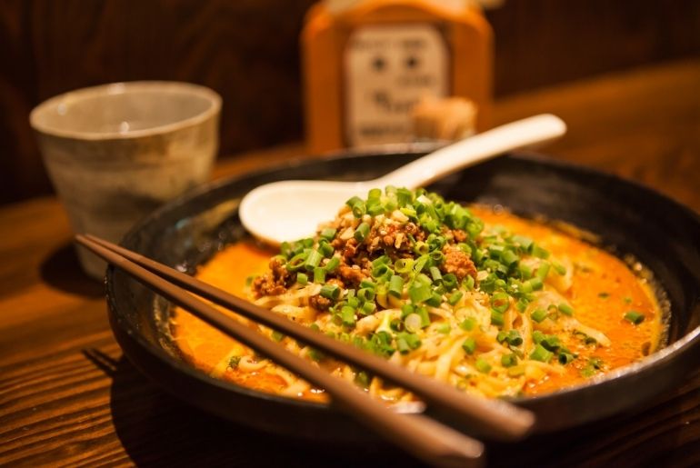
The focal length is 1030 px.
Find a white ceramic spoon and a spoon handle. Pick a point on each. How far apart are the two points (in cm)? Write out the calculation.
White ceramic spoon: pixel (326, 195), depth ≈ 47.5 cm
Spoon handle: pixel (475, 150), depth ≈ 48.3 cm
Gap across the image ≈ 7.3 cm
Depth gap = 48.3 - 47.5 = 0.8 cm
Straight-line distance = √(gap across the image² + depth gap²) = √(7.3² + 0.8²) = 7.3 cm
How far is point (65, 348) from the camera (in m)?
0.423
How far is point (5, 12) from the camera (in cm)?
54.5
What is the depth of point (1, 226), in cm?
55.1
